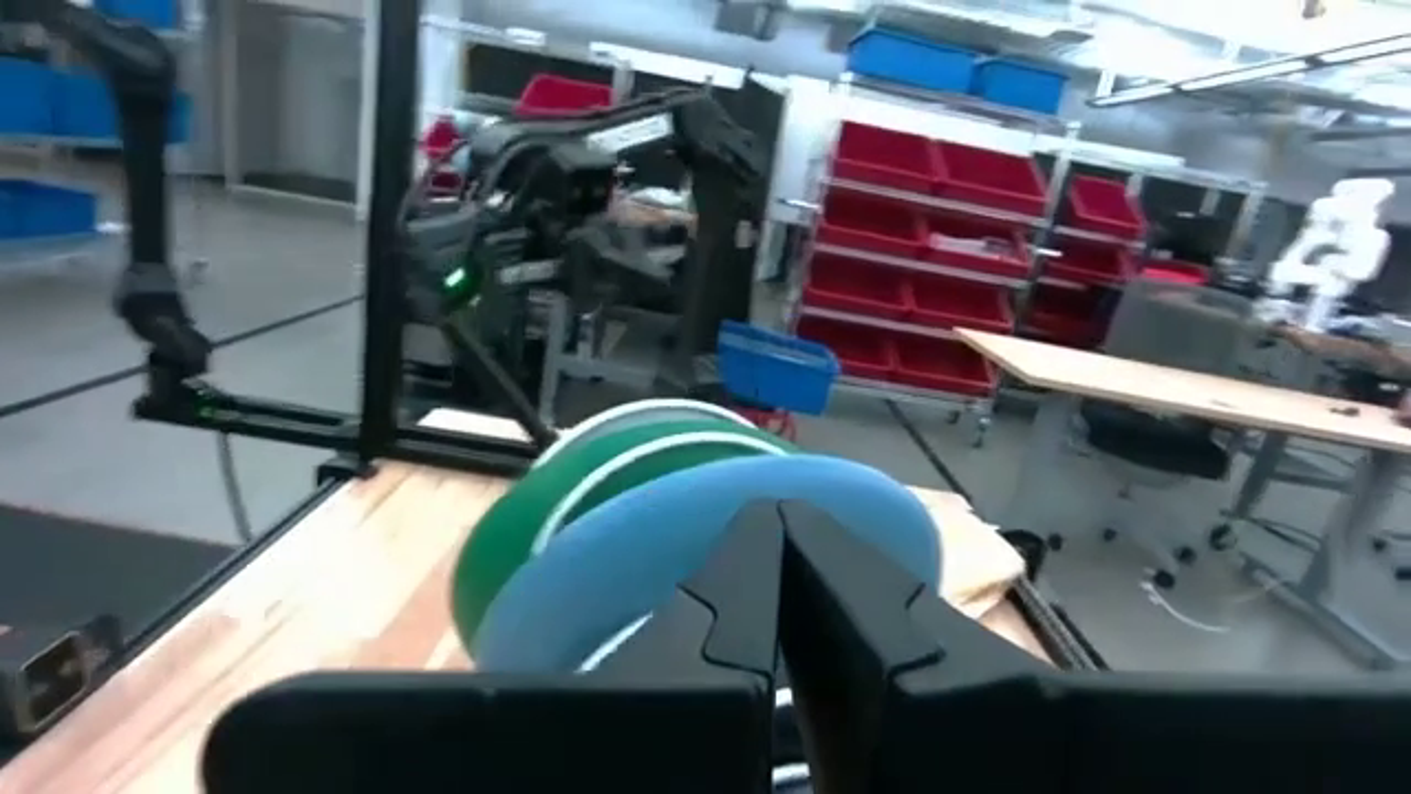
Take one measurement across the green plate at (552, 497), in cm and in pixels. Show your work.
True size: about 17.6 cm
Edge pixels: (452, 581), (729, 420)
Apparent size = sqrt((729 - 452)^2 + (581 - 420)^2) = 320 px
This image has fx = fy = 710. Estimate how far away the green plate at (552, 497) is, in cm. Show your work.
Depth = focal length * true size / apparent size = 710 * 17.6 / 320 = 39.1 cm
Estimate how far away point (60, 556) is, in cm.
171.6
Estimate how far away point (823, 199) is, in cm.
364.0
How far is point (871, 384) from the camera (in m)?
3.83
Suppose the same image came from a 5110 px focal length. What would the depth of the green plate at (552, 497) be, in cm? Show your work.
Depth = focal length * true size / apparent size = 5110 * 17.6 / 320 = 281.1 cm
